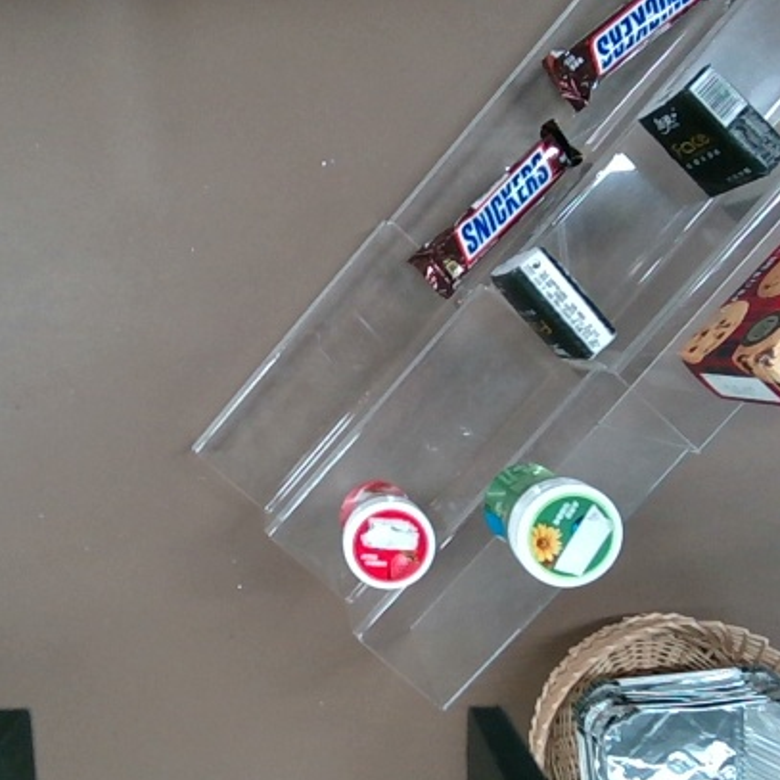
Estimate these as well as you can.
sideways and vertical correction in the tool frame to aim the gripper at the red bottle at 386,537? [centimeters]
Right 5.9 cm / down 3.0 cm.

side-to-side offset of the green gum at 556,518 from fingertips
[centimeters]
Right 13.9 cm.

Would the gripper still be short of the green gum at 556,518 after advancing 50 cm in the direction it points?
No.

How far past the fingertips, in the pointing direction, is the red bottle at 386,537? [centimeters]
About 28.6 cm.

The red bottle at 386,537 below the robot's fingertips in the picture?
No.

